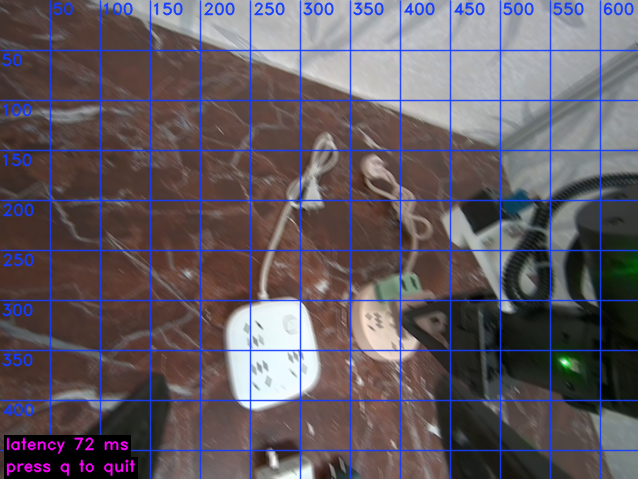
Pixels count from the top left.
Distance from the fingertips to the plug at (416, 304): 238 millimetres.
